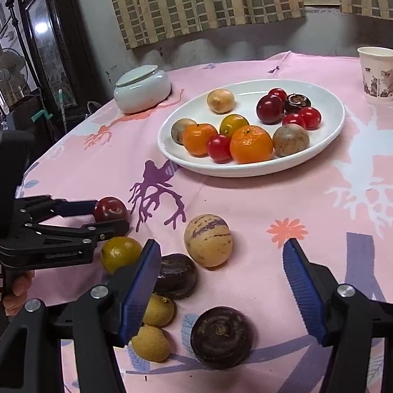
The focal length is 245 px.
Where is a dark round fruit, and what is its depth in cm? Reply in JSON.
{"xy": [223, 337], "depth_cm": 12.8}
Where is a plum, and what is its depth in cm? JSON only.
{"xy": [110, 209], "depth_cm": 23.4}
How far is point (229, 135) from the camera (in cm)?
28.5
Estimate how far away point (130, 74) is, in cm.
50.1
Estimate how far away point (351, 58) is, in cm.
49.0
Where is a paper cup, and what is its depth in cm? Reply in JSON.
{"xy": [378, 79], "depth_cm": 30.0}
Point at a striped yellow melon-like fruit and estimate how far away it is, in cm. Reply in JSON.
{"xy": [209, 240], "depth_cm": 17.2}
